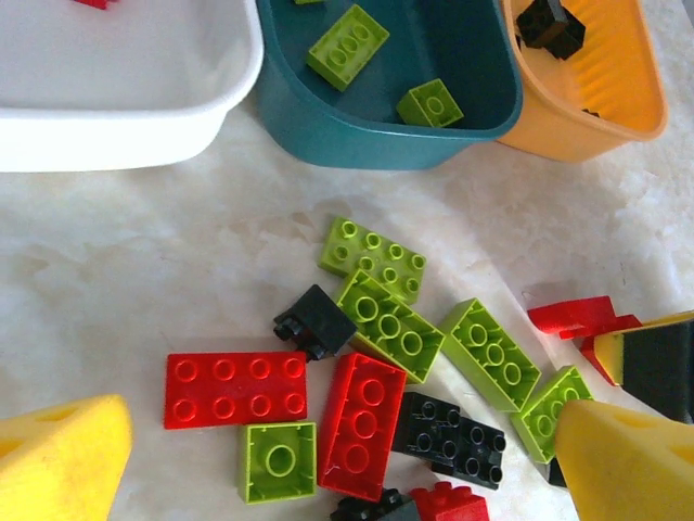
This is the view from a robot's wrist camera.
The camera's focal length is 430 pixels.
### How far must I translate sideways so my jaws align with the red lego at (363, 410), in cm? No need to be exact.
Right: 1 cm

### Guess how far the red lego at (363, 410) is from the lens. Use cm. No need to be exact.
21 cm

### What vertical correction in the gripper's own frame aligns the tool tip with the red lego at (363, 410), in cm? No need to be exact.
Down: 9 cm

